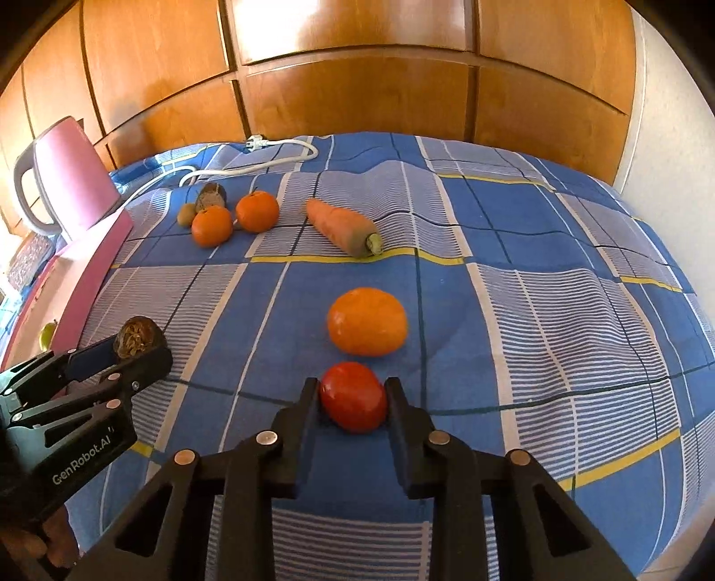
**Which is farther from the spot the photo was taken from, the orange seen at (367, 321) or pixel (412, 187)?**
pixel (412, 187)

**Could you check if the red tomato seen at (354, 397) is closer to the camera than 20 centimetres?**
yes

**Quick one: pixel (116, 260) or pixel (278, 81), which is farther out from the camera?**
pixel (278, 81)

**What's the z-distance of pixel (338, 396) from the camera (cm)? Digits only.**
10.2

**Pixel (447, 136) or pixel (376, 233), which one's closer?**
pixel (376, 233)

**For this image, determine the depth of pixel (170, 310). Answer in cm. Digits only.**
17.3

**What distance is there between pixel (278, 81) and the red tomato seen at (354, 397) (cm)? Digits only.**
47.8

